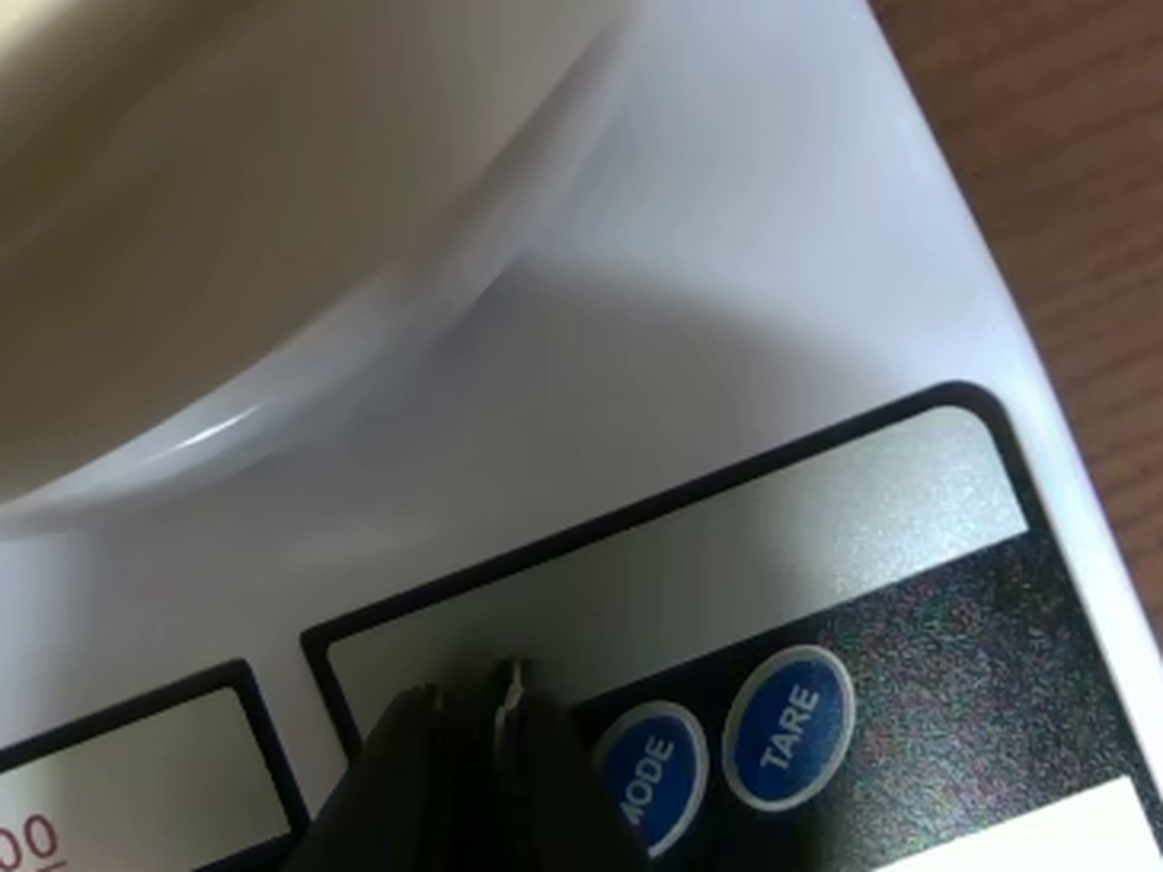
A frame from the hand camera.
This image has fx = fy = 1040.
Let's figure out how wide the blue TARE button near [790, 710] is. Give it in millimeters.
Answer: I'd estimate 10 mm.
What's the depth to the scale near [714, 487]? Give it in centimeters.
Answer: I'd estimate 9.5 cm.
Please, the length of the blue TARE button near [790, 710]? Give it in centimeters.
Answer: 1.6 cm or so.
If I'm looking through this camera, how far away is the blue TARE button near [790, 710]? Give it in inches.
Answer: It's roughly 3.7 in from the lens.
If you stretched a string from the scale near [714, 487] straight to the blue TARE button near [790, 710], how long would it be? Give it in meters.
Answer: Close to 0.021 m.
